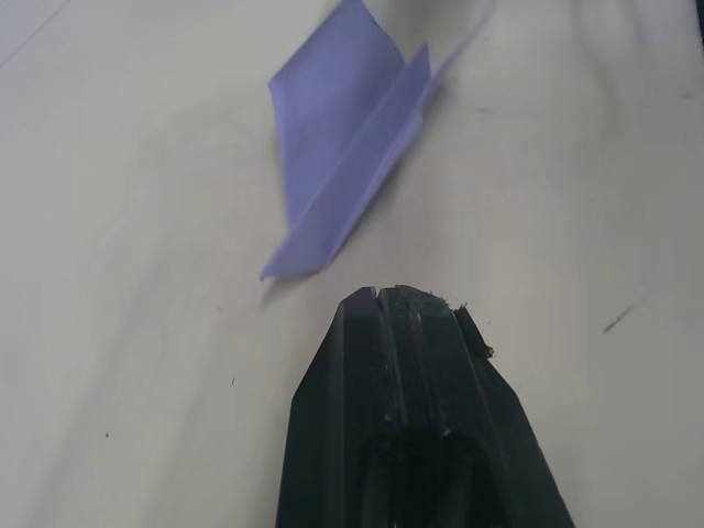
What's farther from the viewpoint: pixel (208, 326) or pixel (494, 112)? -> Pixel (494, 112).
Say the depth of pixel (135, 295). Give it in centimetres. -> 17.8 centimeters.
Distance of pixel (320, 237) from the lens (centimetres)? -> 16.8 centimeters.
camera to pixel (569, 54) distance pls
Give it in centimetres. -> 20.7 centimeters.
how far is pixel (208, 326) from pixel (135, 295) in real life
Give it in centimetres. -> 3.8 centimeters.
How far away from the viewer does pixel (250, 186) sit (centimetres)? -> 19.8 centimeters.
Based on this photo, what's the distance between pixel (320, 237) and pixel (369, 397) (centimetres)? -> 11.2 centimeters.
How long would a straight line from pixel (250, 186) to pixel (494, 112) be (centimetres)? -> 11.5 centimeters.
